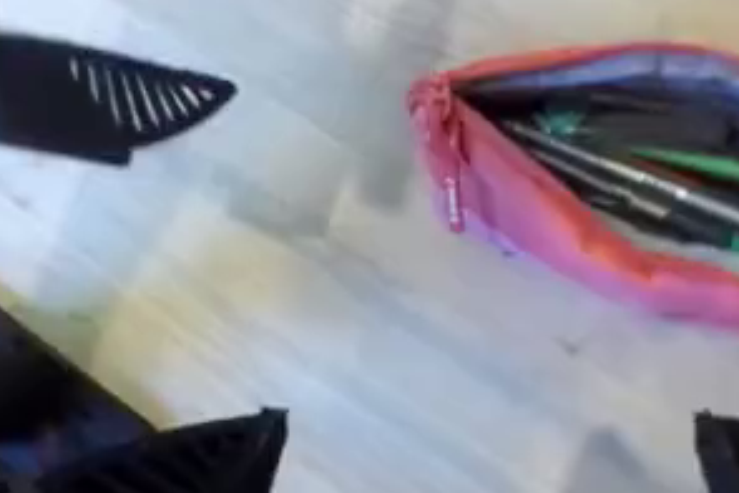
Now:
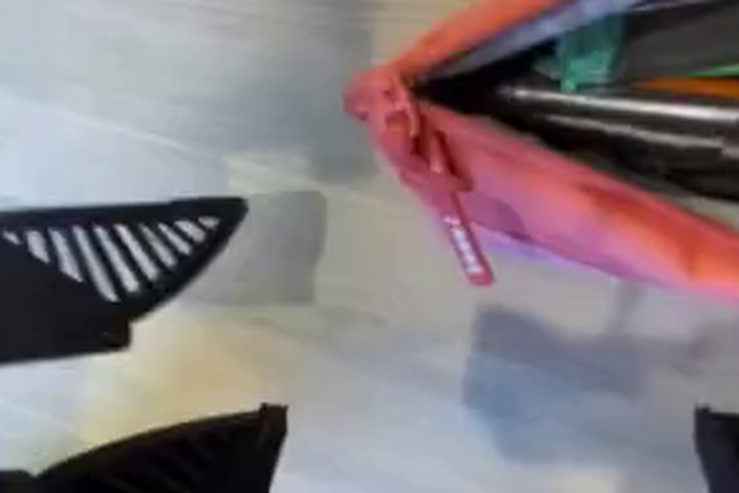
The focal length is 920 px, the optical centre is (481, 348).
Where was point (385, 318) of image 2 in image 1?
[380, 262]
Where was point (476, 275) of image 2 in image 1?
[454, 223]
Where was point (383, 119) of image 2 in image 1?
[430, 102]
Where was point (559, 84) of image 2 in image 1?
[542, 129]
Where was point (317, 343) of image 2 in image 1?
[326, 268]
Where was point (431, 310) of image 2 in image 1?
[413, 265]
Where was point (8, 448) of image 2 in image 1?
[63, 287]
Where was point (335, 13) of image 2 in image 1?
[412, 51]
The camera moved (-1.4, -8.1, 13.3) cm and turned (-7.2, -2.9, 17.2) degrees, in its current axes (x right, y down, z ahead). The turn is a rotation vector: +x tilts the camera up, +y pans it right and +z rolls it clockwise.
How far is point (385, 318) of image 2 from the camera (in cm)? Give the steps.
Match in image 1: (380, 262)
Lens distortion: small
Corrected for the turn = (380, 262) rotated by (7.2, 2.9, -17.2) degrees = (386, 173)
Shift in y = 173 - 318 = -145 px
Pixels from centre = 173 - 348 = -175 px
Depth = (focal length * move down - pixels from centre * move ahead) / shift = (920 * (-8.1) - (-175) * 13.3) / (-145) = (-7452 - (-2327.5)) / (-145) = -5124.5 / (-145) = 35.3 cm
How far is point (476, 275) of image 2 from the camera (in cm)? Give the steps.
Match in image 1: (454, 223)
Lens distortion: small
Corrected for the turn = (454, 223) rotated by (7.2, 2.9, -17.2) degrees = (446, 112)
Shift in y = 112 - 275 = -163 px
Pixels from centre = 112 - 348 = -236 px
Depth = (focal length * move down - pixels from centre * move ahead) / shift = (920 * (-8.1) - (-236) * 13.3) / (-163) = (-7452 - (-3138.8)) / (-163) = -4313.2 / (-163) = 26.5 cm
